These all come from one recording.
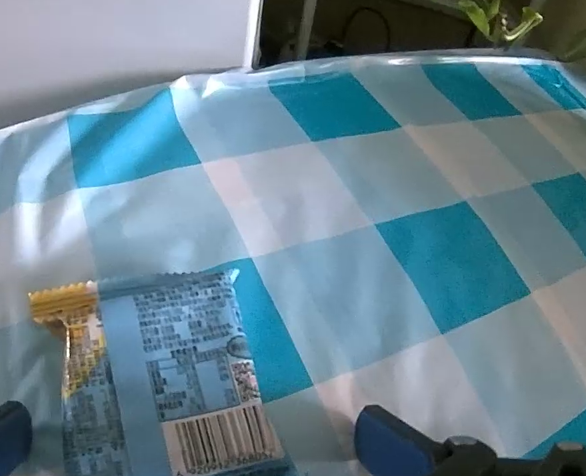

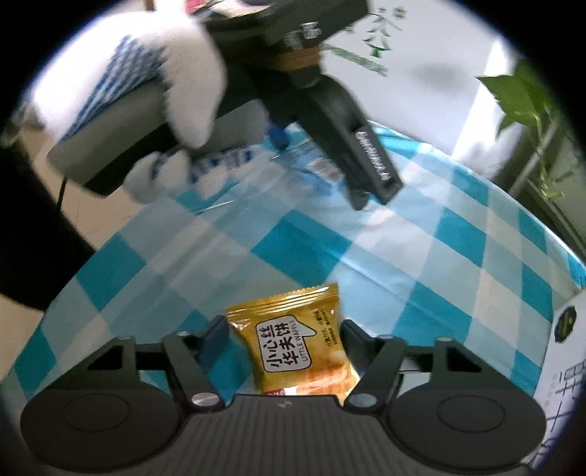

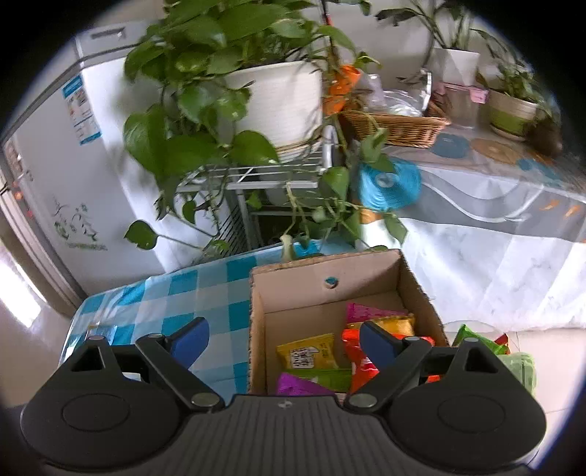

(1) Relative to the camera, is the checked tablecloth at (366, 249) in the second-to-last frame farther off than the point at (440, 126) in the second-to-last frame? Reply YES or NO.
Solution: NO
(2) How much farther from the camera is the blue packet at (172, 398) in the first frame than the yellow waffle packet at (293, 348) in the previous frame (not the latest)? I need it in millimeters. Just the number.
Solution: 32
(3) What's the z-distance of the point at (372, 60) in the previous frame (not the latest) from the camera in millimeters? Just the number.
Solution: 341
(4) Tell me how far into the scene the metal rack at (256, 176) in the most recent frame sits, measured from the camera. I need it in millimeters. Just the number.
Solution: 381
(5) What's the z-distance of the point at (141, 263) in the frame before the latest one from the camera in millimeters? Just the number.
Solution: 189
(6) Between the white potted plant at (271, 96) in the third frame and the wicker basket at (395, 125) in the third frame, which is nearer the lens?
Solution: white potted plant
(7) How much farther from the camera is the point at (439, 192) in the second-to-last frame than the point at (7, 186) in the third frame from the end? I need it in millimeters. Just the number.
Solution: 69
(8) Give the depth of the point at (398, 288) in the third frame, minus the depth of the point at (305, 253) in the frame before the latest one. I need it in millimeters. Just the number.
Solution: 148
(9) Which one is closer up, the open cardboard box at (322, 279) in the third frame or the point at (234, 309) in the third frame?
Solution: open cardboard box at (322, 279) in the third frame
